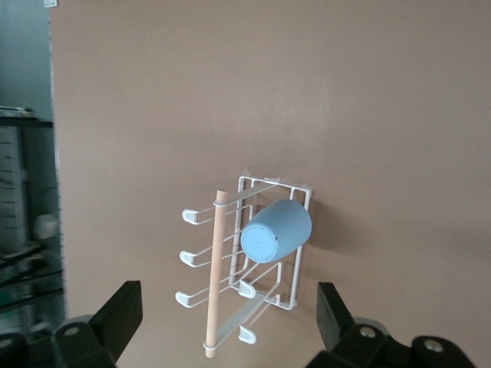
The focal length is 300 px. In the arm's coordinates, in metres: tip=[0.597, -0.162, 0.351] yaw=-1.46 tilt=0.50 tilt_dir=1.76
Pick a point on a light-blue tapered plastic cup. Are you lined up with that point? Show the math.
Light-blue tapered plastic cup: at (280, 228)
Going straight down, the gripper lands at: (347, 199)
Gap right in the image ≈ -0.055 m
Gap up in the image ≈ -0.017 m
Image right, in the arm's axes = (cos(yaw), sin(yaw)) = (cos(-1.46), sin(-1.46)) = (0.111, -0.994)
Image up, in the arm's axes = (-sin(yaw), cos(yaw)) = (0.994, 0.111)
Move = gap right · image right + gap up · image up = -0.055 · (0.111, -0.994) + (-0.017) · (0.994, 0.111) = (-0.023, 0.053) m
Target = tip + move = (0.597, -0.162) + (-0.023, 0.053) = (0.574, -0.109) m
Distance to move = √((-0.023)² + 0.053²) = 0.058 m
Lined up (within 0.02 m)? 0.058 ≥ 0.02, so no
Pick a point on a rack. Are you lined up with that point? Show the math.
Rack: at (248, 274)
Going straight down, the gripper lands at: (347, 199)
Gap right in the image ≈ -0.187 m
Gap up in the image ≈ -0.163 m
Image right, in the arm's axes = (cos(yaw), sin(yaw)) = (cos(-1.46), sin(-1.46)) = (0.111, -0.994)
Image up, in the arm's axes = (-sin(yaw), cos(yaw)) = (0.994, 0.111)
Move = gap right · image right + gap up · image up = -0.187 · (0.111, -0.994) + (-0.163) · (0.994, 0.111) = (-0.183, 0.168) m
Target = tip + move = (0.597, -0.162) + (-0.183, 0.168) = (0.414, 0.006) m
Distance to move = √((-0.183)² + 0.168²) = 0.248 m
Lined up (within 0.02 m)? 0.248 ≥ 0.02, so no
